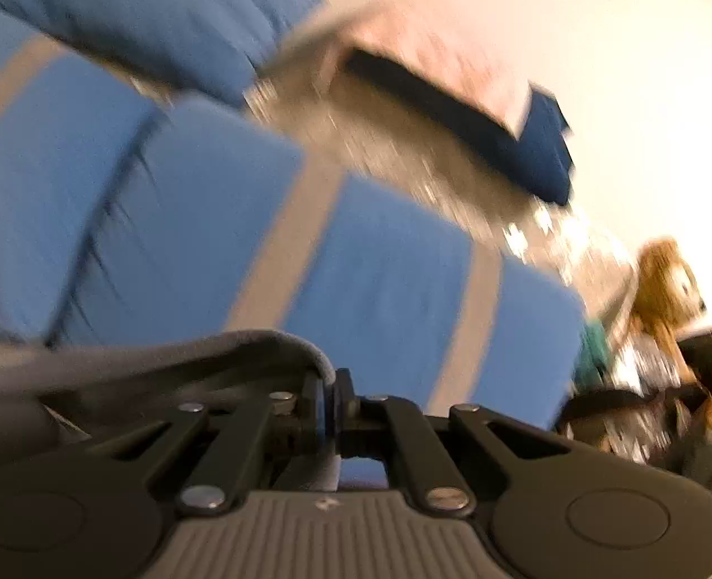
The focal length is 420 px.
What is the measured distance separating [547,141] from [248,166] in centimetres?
36.5

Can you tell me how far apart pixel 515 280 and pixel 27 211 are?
1.697ft

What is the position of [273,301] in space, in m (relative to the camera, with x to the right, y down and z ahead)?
(-0.072, 0.011, 0.361)

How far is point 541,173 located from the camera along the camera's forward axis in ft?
1.567

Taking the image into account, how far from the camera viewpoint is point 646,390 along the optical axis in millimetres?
440

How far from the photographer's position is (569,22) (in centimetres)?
63.9

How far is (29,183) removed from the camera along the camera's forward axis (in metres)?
0.303

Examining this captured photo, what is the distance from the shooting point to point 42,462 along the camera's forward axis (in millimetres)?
53

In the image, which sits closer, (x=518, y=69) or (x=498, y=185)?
(x=518, y=69)

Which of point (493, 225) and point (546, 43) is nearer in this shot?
point (493, 225)

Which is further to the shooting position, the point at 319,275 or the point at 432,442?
the point at 319,275

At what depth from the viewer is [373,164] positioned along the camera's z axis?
0.502m

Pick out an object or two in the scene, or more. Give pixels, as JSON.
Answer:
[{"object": "garment", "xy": [192, 362]}]

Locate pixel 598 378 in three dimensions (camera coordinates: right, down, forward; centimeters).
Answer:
(32.3, 11.8, 47.5)

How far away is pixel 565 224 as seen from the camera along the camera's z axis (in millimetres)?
555

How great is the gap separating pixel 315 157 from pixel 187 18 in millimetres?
254

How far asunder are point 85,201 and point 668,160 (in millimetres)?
1095

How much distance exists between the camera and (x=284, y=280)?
36.4 centimetres
